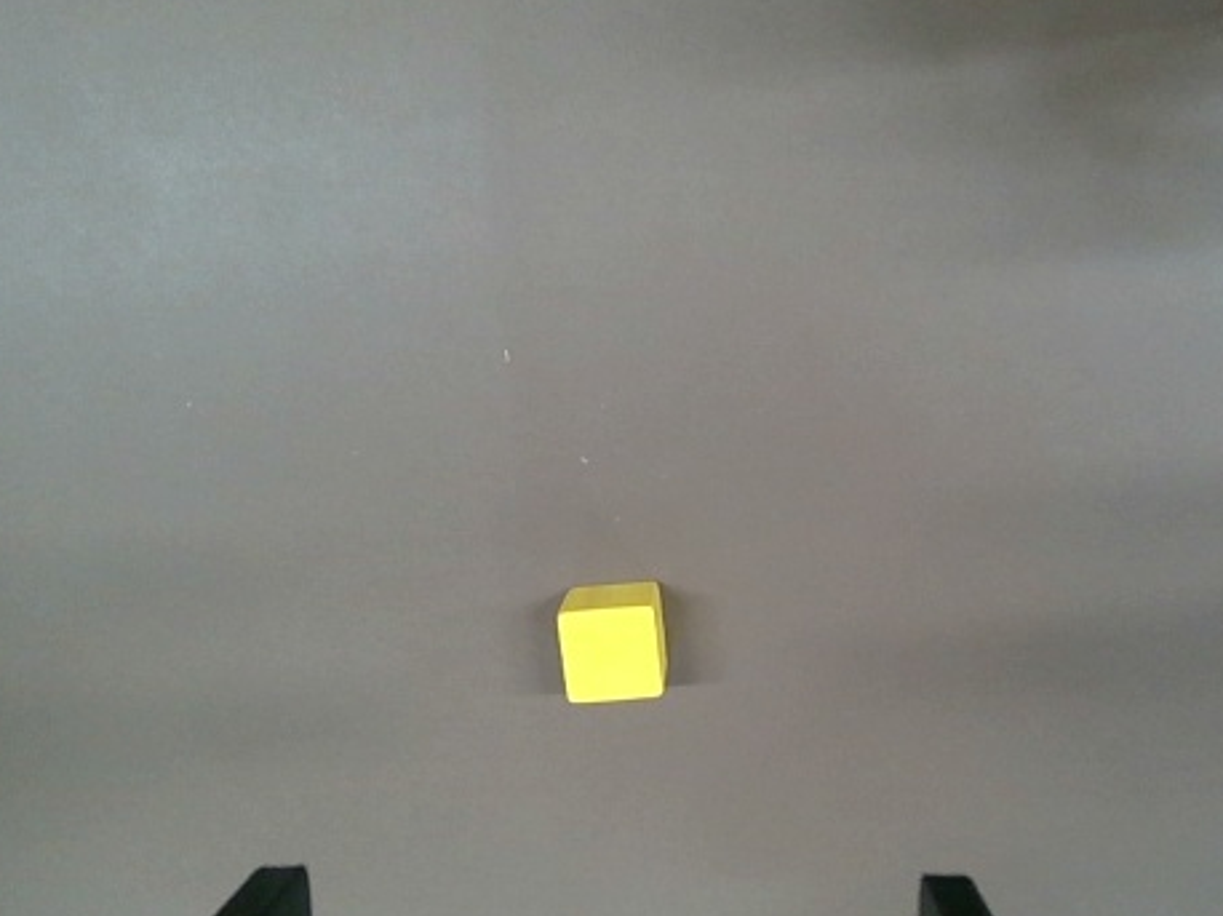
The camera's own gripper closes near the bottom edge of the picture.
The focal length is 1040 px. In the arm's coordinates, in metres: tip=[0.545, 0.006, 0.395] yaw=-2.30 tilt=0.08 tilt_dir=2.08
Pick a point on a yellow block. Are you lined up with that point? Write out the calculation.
Yellow block: pixel (607, 626)
Where the gripper would land: (685, 493)
Gap right in the picture ≈ -0.038 m
Gap up in the picture ≈ -0.058 m
Picture right, in the arm's axes = (cos(yaw), sin(yaw)) = (cos(-2.30), sin(-2.30)) = (-0.666, -0.746)
Picture up, in the arm's axes = (-sin(yaw), cos(yaw)) = (0.746, -0.666)
Move = gap right × picture right + gap up × picture up = -0.038 × (-0.666, -0.746) + (-0.058) × (0.746, -0.666) = (-0.018, 0.067) m
Goal = tip + move = (0.545, 0.006) + (-0.018, 0.067) = (0.527, 0.073) m
Distance to move = √((-0.018)² + 0.067²) = 0.069 m
Lined up (within 0.02 m)? 0.069 ≥ 0.02, so no
